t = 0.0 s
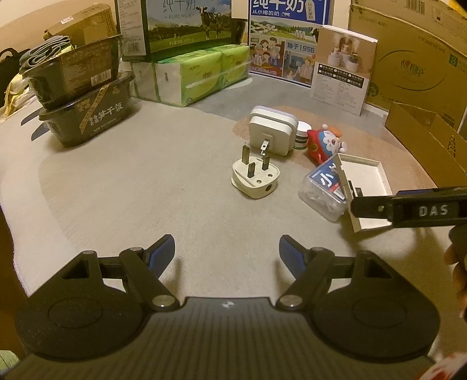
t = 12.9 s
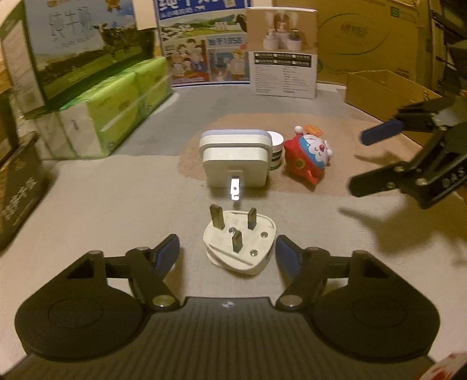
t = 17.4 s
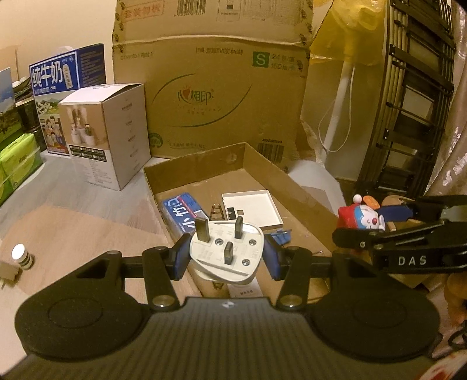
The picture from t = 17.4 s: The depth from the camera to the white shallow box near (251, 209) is 37.1 centimetres.
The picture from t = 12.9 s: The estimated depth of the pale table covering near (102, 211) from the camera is 20.8 centimetres.
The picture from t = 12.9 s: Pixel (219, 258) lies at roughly 14.4 centimetres from the camera.
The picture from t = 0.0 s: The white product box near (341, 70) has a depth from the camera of 37.6 centimetres.
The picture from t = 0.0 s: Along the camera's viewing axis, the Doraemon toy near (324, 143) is 25.9 centimetres out.
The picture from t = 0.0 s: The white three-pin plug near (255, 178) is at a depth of 23.1 centimetres.
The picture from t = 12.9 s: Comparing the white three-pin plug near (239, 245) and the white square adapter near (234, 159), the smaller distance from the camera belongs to the white three-pin plug.
